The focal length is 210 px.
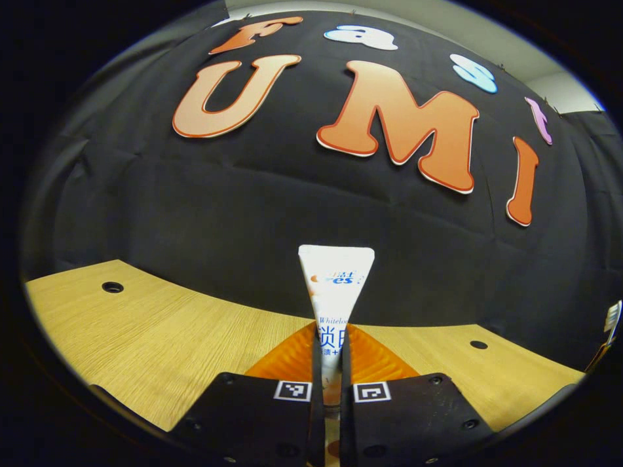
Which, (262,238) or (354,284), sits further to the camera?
(262,238)

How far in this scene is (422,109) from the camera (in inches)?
14.27

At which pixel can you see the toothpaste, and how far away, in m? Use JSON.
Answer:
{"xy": [335, 285], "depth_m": 0.120}

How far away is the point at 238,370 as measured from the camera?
236 mm

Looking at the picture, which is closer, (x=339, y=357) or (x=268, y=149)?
(x=339, y=357)

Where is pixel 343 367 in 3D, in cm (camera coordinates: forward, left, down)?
(8.3, -1.5, 7.5)

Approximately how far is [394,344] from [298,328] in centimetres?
22.9

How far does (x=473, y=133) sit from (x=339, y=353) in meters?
0.618

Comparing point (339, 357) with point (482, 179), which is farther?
point (482, 179)

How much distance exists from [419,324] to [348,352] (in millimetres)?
508

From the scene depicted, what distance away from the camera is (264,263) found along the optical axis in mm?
436

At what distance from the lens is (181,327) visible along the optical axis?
11.56 inches

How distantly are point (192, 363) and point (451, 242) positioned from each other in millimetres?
584

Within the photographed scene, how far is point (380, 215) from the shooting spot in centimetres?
41.3

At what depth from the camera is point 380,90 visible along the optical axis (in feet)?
1.180

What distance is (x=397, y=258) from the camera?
1.416 feet

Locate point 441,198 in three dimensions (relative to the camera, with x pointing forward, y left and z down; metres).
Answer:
(0.401, -0.290, -0.091)

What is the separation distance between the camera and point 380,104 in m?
0.365
